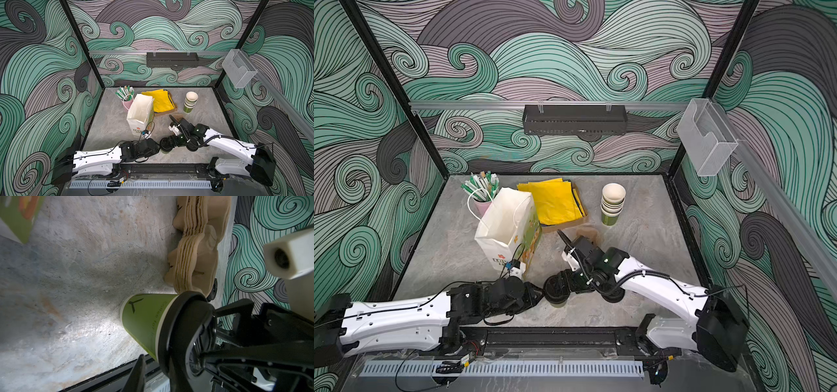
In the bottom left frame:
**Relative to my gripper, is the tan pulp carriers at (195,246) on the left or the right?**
Right

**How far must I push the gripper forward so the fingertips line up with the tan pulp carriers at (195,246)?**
Around 124 mm

